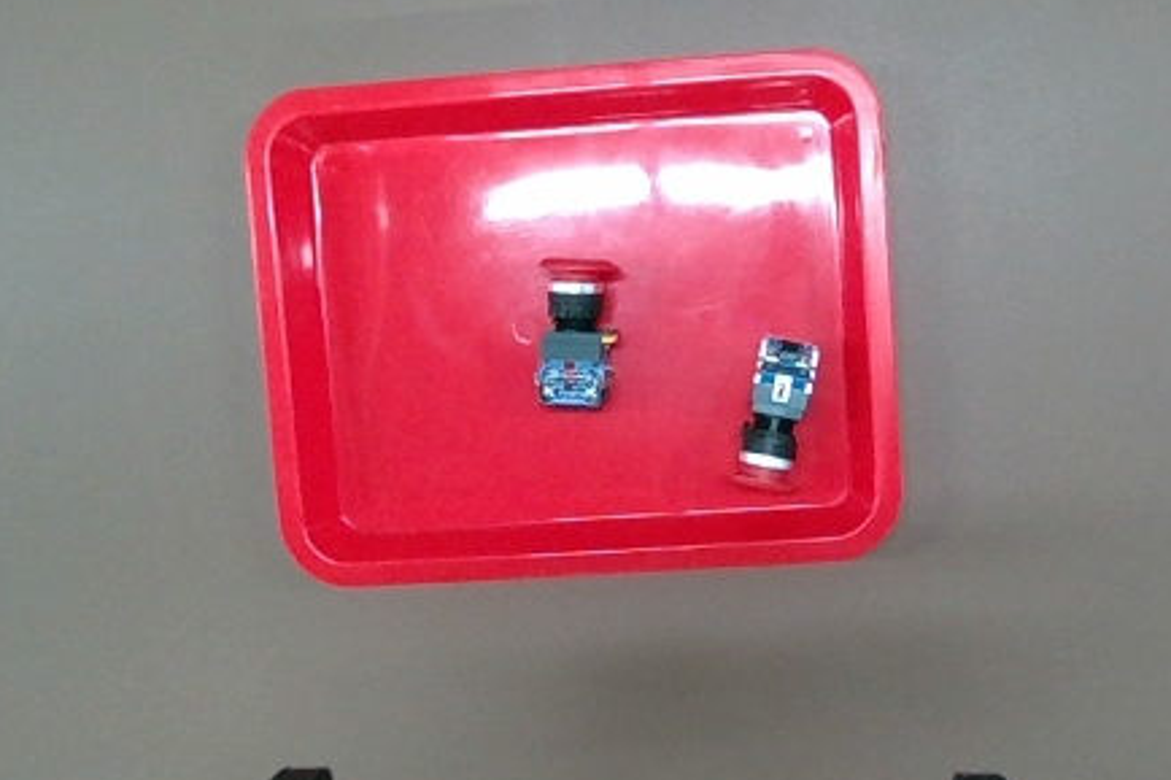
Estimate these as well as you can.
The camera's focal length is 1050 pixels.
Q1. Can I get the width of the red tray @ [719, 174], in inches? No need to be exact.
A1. 13 in

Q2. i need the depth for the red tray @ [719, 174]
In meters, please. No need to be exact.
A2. 0.56 m

